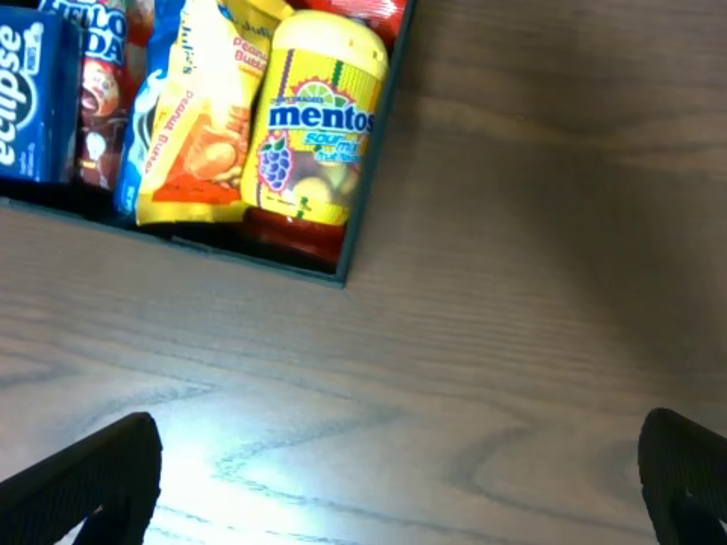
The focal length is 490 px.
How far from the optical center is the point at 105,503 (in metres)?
0.087

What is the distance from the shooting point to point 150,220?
239 mm

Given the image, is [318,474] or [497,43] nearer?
[318,474]

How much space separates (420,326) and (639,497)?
17.8 cm

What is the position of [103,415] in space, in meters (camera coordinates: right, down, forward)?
(-0.151, 0.083, 0.294)

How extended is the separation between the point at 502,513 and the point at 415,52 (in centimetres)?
29.8

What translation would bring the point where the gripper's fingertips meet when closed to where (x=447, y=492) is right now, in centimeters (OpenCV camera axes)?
(4.6, 10.0, 20.3)

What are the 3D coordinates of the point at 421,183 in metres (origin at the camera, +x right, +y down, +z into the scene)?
(0.038, -0.056, 0.311)

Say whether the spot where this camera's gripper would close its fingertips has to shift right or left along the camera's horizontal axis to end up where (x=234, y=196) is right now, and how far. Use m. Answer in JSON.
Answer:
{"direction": "left", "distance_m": 0.070}

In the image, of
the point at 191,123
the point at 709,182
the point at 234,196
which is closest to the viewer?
the point at 191,123

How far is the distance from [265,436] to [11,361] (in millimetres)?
153

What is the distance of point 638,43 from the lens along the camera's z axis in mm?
325

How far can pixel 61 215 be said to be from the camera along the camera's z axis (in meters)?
0.226

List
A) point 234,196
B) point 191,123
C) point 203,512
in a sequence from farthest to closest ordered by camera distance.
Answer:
point 203,512 → point 234,196 → point 191,123

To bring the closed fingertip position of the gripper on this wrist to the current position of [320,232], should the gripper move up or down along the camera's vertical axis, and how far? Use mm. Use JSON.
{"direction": "up", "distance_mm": 56}

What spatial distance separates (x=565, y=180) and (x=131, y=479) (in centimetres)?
30.0

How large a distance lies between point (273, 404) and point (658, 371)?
0.246 meters

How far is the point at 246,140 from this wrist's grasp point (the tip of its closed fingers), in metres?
0.181

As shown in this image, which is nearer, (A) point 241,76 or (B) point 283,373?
(A) point 241,76

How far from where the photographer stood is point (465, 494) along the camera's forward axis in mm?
298

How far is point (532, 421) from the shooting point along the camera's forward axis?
11.91 inches

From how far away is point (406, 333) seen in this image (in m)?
0.304

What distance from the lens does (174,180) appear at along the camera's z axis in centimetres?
23.4

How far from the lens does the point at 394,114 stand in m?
0.314

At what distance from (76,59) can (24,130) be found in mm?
44

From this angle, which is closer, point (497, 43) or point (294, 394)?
point (294, 394)

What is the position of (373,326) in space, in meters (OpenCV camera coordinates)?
(0.007, 0.033, 0.304)
